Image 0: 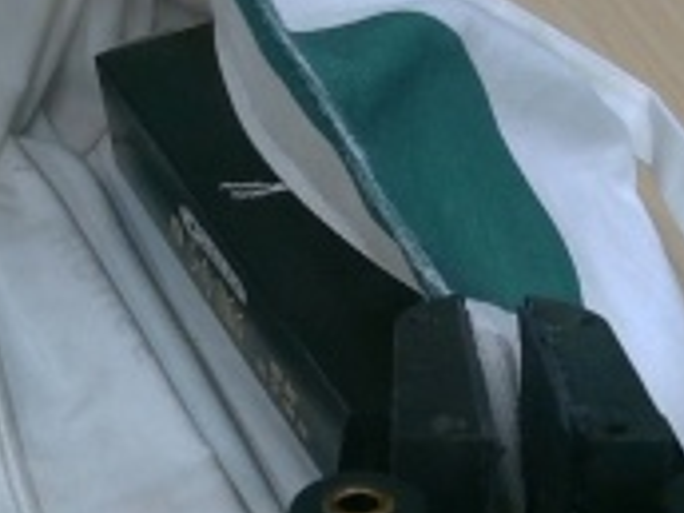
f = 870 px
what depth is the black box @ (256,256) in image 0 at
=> Around 9.9 inches
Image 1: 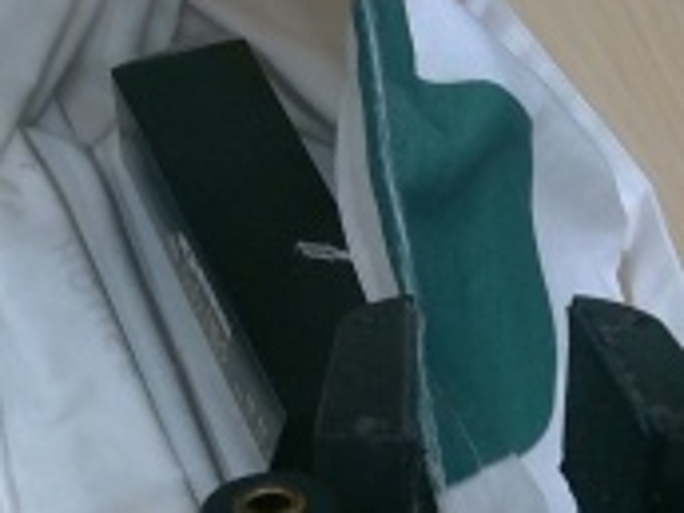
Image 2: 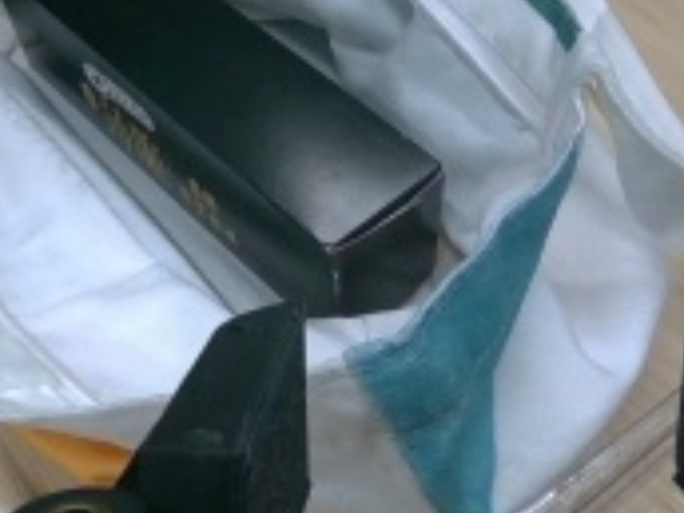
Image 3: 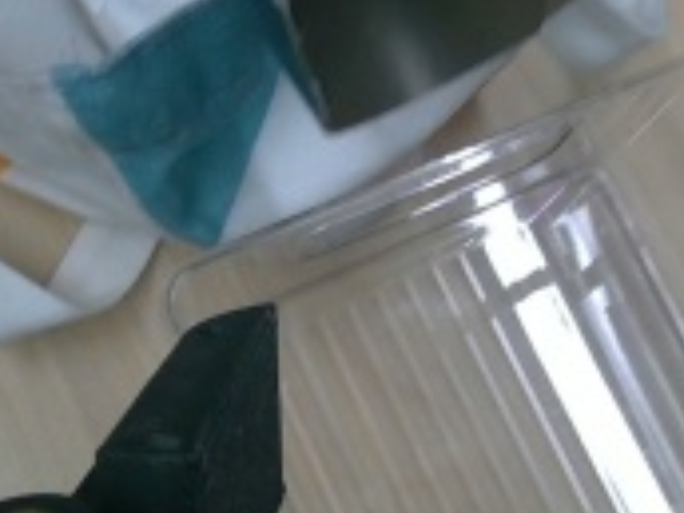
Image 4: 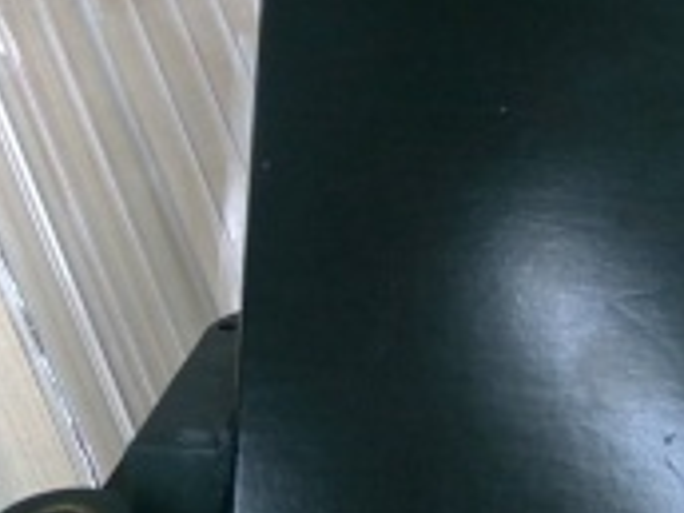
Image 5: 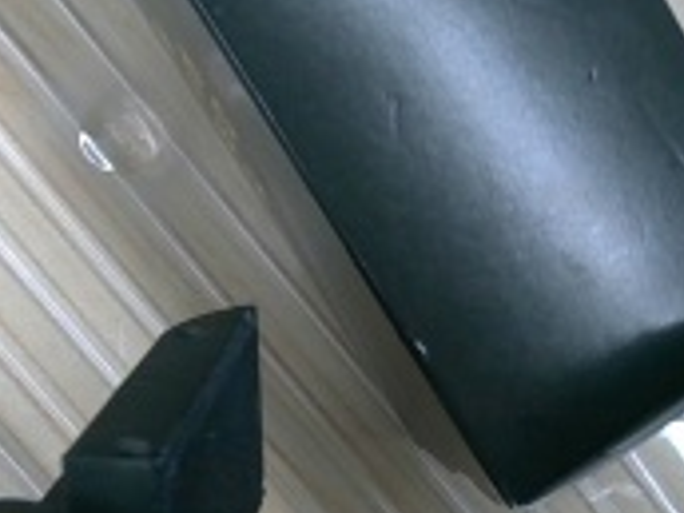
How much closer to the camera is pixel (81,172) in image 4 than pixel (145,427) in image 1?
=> 2.1 inches
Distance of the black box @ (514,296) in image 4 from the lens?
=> Around 3.0 inches
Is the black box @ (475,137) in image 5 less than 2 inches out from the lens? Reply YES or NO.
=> NO
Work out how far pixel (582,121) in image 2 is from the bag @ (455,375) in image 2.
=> Around 3.1 inches
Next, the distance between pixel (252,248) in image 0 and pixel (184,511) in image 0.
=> Around 3.0 inches
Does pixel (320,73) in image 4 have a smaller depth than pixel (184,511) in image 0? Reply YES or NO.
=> YES
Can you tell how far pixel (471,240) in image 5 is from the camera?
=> Around 3.9 inches
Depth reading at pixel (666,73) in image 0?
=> Around 16.9 inches
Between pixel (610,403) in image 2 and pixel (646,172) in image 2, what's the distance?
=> Around 2.5 inches
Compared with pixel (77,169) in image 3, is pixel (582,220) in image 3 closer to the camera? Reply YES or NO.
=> NO
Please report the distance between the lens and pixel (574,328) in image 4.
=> Around 3.0 inches
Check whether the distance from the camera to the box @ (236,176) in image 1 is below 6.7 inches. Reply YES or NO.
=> NO
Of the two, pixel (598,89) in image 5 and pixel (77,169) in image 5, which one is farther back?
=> Pixel (77,169) in image 5
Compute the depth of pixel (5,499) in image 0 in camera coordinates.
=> Around 8.8 inches
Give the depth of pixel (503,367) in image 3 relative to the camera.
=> Around 10.9 inches
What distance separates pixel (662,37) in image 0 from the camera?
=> Around 17.6 inches
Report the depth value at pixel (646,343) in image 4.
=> Around 2.9 inches
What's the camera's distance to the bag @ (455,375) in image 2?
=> Around 6.8 inches
